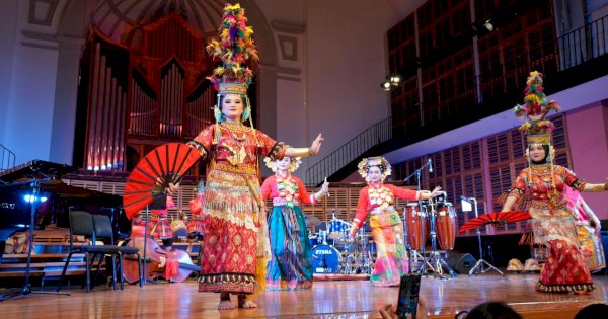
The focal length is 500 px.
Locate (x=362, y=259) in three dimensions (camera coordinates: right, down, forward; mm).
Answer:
(1089, 1875, 9422)

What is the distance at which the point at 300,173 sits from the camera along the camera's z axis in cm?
1410

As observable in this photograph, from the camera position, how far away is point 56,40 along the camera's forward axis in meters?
12.2

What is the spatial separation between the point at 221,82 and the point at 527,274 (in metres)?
7.27

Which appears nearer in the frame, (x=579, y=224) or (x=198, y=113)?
(x=579, y=224)

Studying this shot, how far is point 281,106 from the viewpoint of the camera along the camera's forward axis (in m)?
14.2

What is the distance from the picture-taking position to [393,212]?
6.00 m

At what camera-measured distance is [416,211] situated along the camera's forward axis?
8.41 metres

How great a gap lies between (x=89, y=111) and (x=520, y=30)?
34.6 ft

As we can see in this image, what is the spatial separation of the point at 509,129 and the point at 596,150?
2.25m

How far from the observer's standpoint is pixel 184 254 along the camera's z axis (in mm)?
7828

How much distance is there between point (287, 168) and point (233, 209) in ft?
8.60

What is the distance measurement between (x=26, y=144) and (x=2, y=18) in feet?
10.2

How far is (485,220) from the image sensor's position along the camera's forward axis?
4.62 meters

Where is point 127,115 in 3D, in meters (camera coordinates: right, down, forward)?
(-4.62, -1.14, 13.18)

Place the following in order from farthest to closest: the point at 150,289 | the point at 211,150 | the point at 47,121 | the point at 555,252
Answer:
the point at 47,121 → the point at 150,289 → the point at 555,252 → the point at 211,150

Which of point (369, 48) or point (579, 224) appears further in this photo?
point (369, 48)

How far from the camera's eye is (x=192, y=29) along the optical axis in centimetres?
1458

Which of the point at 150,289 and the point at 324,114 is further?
the point at 324,114

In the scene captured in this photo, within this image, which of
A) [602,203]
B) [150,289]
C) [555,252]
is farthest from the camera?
[602,203]

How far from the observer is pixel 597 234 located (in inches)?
264

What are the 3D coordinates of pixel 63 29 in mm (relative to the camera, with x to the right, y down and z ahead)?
(-5878, -3168, 12312)

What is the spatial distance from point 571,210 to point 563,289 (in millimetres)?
731
